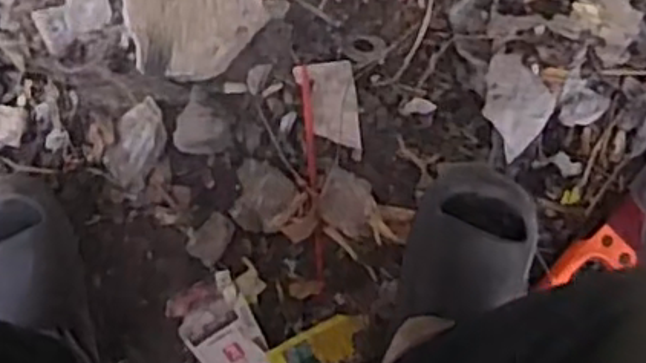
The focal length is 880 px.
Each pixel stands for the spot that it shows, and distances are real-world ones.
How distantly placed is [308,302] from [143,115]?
0.244 meters

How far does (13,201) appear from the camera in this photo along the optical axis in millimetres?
789

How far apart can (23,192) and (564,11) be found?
0.539m

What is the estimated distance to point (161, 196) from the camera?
848 mm

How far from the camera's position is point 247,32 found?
2.692 feet

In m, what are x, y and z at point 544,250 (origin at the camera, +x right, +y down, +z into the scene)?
(0.223, 0.069, 0.904)

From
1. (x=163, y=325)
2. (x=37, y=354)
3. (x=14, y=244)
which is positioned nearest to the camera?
(x=37, y=354)

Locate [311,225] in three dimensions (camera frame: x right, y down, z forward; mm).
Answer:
(-11, 43, 854)

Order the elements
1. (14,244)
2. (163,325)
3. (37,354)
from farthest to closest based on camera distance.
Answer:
(163,325) > (14,244) > (37,354)

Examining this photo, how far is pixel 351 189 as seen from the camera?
84.3cm

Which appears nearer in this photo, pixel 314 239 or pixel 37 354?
pixel 37 354

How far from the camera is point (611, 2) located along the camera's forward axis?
85.5 centimetres

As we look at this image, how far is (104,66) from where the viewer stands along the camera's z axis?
0.811 m

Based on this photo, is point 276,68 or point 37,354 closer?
point 37,354

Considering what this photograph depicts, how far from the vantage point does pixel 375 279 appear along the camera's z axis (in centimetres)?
88.1

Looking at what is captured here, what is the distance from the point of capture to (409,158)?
866 millimetres

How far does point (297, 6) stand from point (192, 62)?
13.3cm

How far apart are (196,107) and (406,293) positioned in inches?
10.69

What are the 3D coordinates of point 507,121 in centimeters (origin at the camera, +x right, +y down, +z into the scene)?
(17.6, -5.7, 84.3)

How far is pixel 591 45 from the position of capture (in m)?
0.868

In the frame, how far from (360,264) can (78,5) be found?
0.372 m

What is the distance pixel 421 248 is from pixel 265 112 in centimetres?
20.1

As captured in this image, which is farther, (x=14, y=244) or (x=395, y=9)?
(x=395, y=9)
